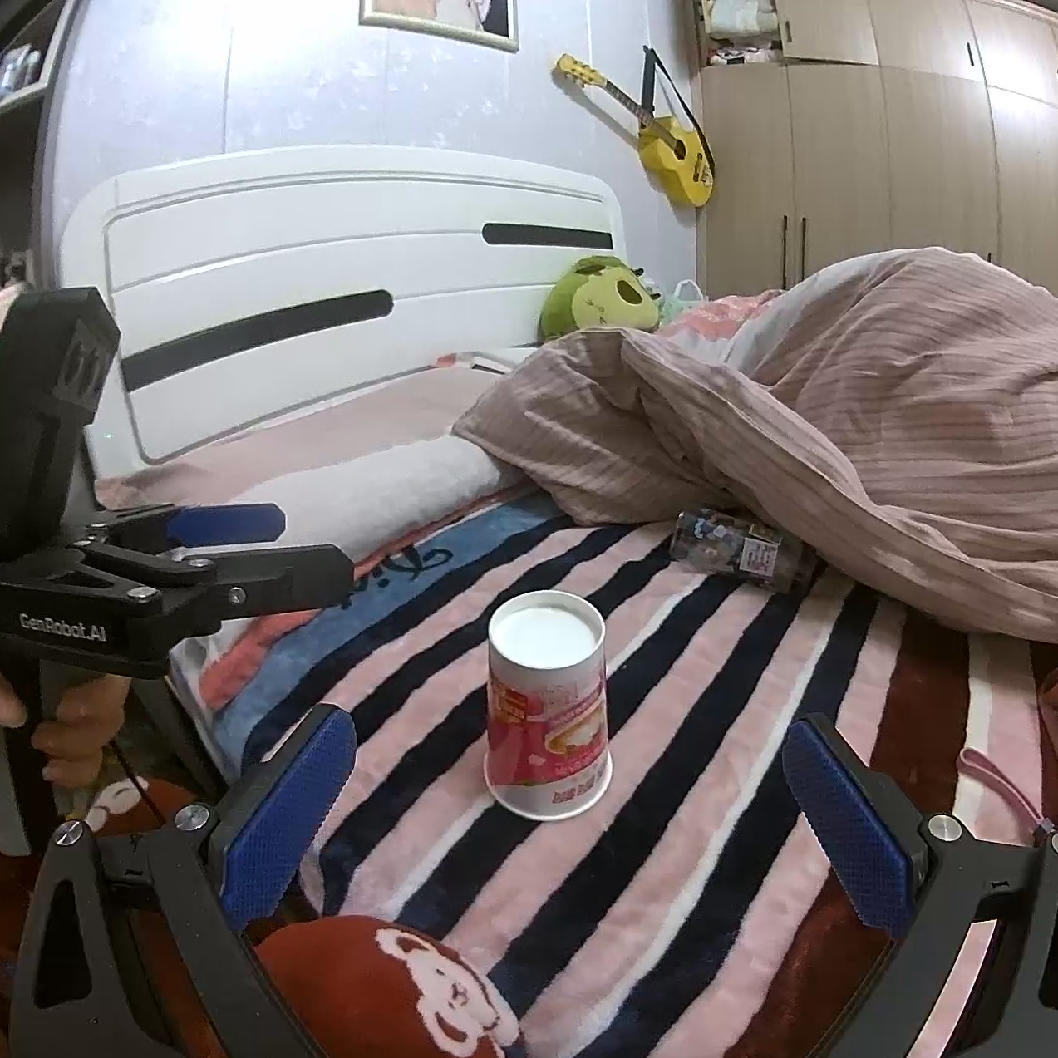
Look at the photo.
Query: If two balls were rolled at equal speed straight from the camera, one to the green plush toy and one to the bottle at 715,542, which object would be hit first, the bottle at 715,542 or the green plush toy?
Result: the bottle
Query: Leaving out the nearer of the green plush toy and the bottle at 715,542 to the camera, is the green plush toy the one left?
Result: yes
